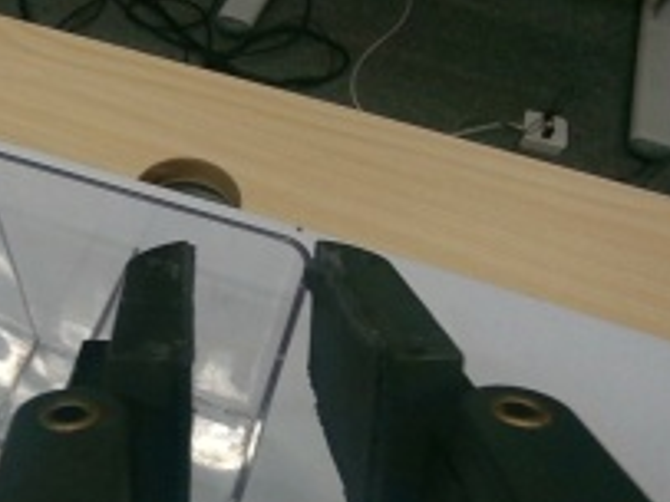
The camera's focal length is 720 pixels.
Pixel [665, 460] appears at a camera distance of twenty-seven centimetres.
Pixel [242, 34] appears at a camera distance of one hundred thirty-six centimetres.
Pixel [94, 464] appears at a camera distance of six centimetres.
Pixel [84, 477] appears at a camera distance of six centimetres.
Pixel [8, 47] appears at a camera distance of thirty-six centimetres.
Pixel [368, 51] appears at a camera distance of one hundred forty centimetres.
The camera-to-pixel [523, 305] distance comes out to twenty-nine centimetres.
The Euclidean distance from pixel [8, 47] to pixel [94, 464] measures thirty-six centimetres.
